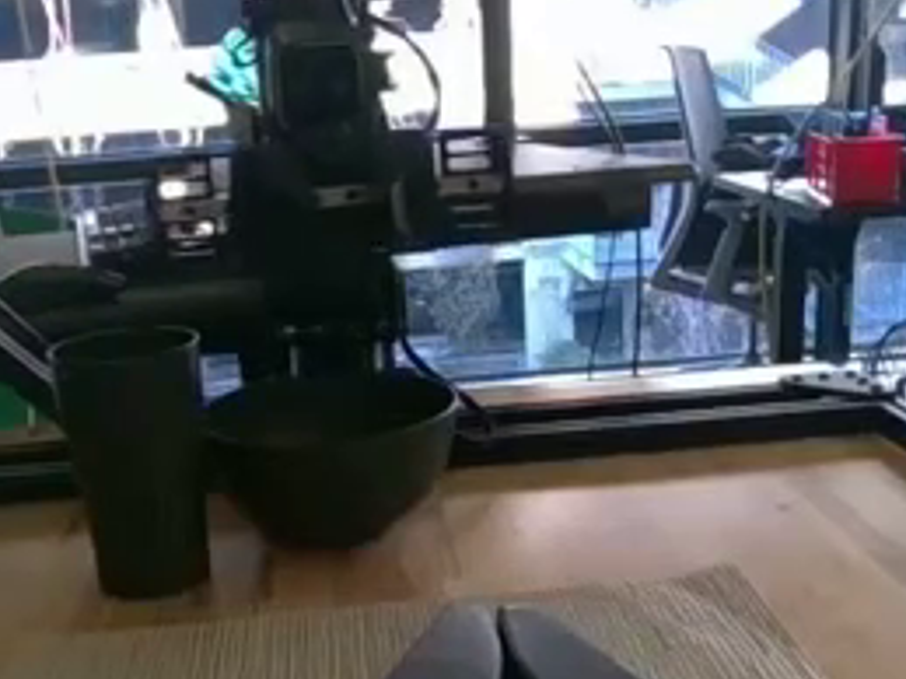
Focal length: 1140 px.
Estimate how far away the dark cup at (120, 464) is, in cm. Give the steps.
Physical span: about 6.6 cm
Endpoints: (74, 468), (203, 457)
Span in the image = sqrt((203 - 74)^2 + (468 - 457)^2) = 129 px
Distance from the camera = focal length * physical span / span in the image = 1140 * 6.6 / 129 = 58.3 cm
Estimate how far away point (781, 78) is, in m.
3.44
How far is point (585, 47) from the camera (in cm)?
341.0
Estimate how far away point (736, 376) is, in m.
0.86
